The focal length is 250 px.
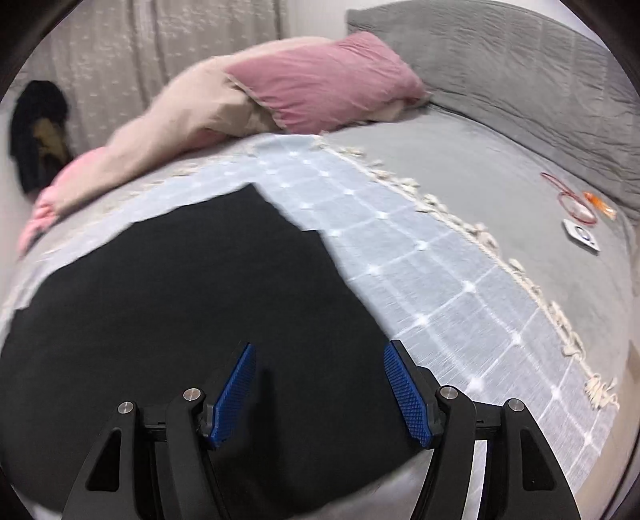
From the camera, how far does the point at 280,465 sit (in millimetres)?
111

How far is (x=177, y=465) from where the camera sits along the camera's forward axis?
4.2 cm

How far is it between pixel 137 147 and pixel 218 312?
67.9cm

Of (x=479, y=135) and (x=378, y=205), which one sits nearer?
(x=378, y=205)

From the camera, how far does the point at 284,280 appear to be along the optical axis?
203mm

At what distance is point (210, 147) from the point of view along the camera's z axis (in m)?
0.587

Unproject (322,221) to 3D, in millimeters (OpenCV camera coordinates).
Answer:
(2, -71, 298)

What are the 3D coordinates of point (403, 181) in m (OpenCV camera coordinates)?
(0.133, -0.158, 0.360)

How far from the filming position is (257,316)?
0.181 m

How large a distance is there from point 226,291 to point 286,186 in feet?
0.767

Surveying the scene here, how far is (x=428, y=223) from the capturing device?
28.8 centimetres

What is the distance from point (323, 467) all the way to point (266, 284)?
144 mm

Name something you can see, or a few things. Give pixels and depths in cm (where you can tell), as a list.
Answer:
- pink pillow (324,80): 50.2 cm
- red cable (568,196)
- grey bedspread (480,168): 41.9 cm

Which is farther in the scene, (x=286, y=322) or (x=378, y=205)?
(x=378, y=205)

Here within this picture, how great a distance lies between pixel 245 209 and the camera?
276 mm

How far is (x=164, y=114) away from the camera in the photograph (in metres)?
0.475

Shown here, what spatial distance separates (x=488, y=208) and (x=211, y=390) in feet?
1.352

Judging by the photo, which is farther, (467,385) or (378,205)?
(378,205)
